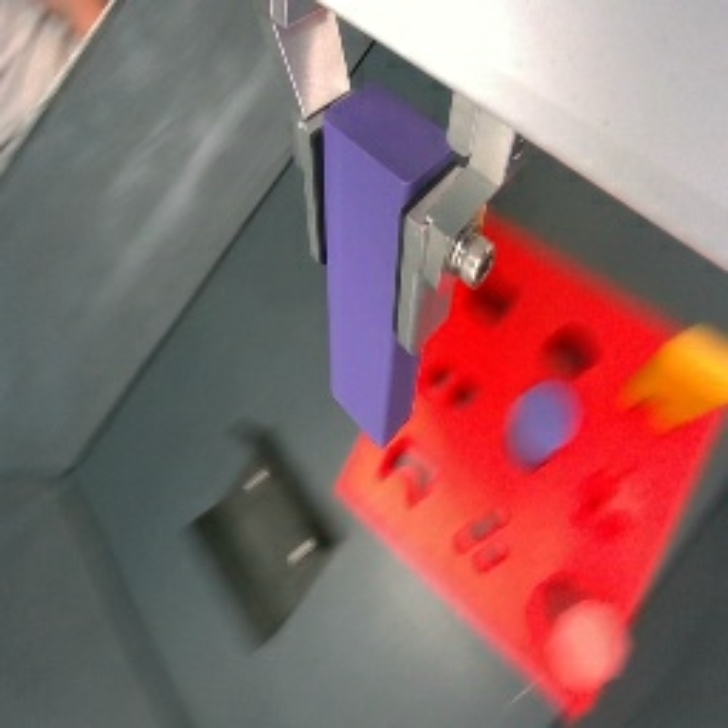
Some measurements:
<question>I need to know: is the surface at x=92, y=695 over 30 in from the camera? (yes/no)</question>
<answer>no</answer>
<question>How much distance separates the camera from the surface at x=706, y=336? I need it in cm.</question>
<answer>38.5 cm</answer>
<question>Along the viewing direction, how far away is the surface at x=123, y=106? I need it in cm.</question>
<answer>48.0 cm</answer>
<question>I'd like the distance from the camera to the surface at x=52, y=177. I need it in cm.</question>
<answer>47.7 cm</answer>
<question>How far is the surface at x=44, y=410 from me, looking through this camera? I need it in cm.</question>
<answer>52.9 cm</answer>
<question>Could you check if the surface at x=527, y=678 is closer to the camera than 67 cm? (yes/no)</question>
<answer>yes</answer>
